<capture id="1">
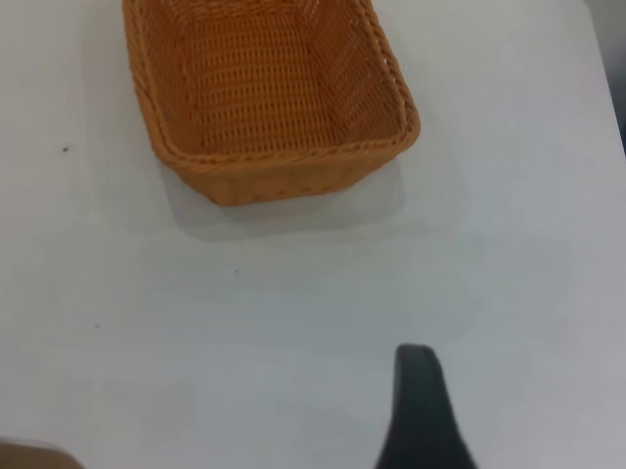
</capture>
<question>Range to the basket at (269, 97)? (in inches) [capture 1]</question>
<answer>21.9 inches</answer>
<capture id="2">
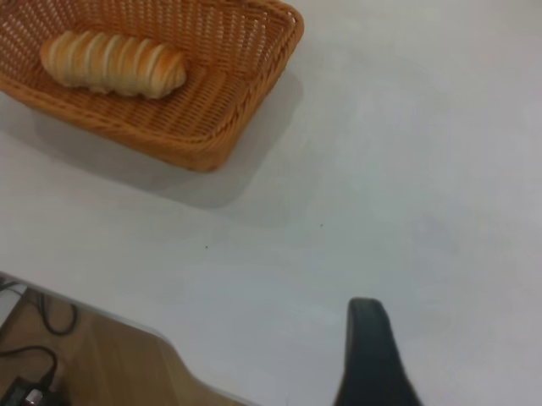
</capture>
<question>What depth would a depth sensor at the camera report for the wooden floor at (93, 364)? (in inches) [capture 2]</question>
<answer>50.0 inches</answer>
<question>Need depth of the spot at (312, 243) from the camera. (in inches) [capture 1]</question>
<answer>19.5 inches</answer>
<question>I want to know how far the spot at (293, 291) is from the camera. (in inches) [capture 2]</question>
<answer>17.7 inches</answer>
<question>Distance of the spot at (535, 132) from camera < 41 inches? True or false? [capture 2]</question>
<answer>true</answer>
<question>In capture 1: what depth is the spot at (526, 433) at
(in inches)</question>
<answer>16.9 inches</answer>
